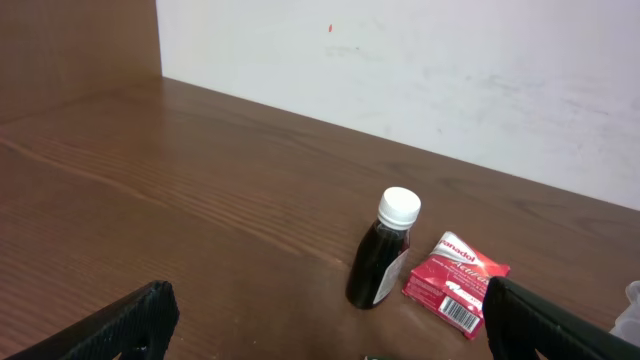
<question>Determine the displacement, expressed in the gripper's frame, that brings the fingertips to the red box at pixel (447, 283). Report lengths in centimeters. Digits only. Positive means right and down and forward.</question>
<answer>[11.2, 13.5, 14.7]</answer>
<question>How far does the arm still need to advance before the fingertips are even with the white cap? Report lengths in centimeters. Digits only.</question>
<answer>13.5</answer>
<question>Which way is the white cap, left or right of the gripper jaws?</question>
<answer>right</answer>
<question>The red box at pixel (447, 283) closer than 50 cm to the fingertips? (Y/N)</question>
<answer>Y.</answer>
